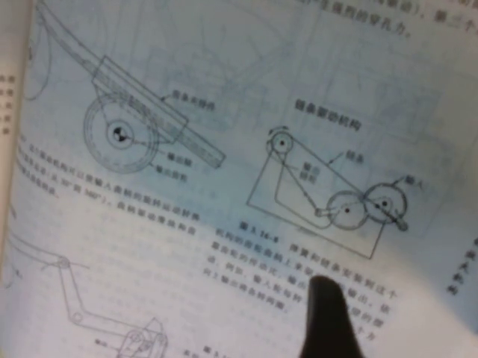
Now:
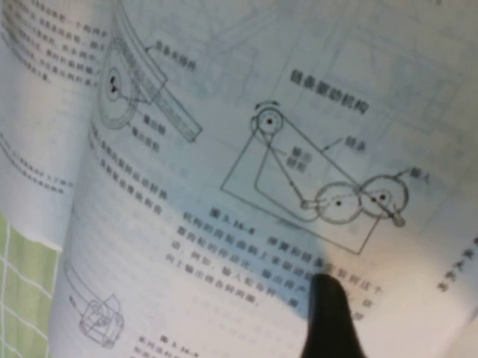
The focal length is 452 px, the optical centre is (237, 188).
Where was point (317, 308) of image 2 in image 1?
on the gripper
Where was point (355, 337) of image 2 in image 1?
on the gripper
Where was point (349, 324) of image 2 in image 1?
on the gripper
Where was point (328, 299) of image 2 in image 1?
on the gripper
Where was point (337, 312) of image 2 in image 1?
on the gripper
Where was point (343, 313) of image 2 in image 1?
on the gripper
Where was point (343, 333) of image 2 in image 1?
on the gripper
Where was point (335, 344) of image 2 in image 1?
on the gripper
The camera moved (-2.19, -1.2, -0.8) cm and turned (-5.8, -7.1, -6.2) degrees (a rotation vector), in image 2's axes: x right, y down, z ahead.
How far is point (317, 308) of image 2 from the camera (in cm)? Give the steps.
In image 1: it moves with the camera, so can't triangulate
Estimated depth ≈ 9.8 cm
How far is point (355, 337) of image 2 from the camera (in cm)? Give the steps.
In image 1: it moves with the camera, so can't triangulate
Estimated depth ≈ 8.8 cm
